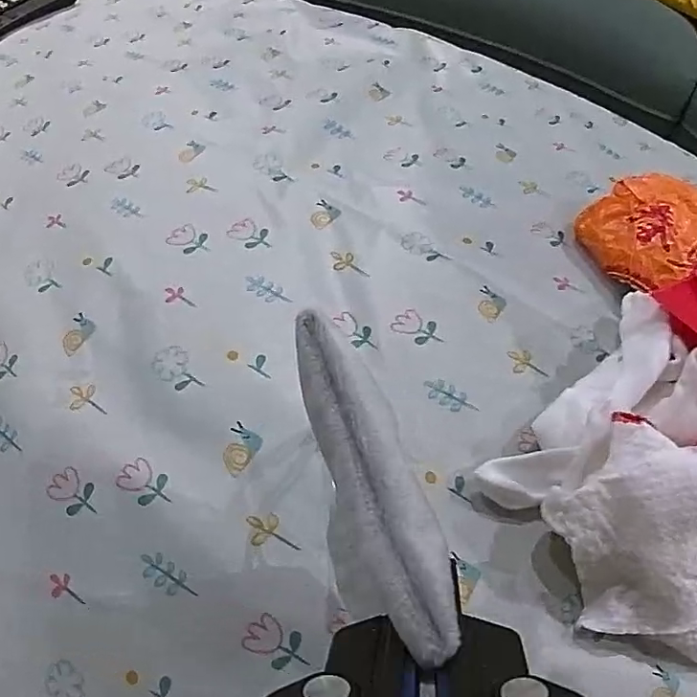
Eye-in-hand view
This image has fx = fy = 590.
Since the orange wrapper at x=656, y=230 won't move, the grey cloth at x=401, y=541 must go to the right in the image to meet it.
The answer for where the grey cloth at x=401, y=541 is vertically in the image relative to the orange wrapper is down.
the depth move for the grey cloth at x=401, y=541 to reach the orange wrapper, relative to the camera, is farther
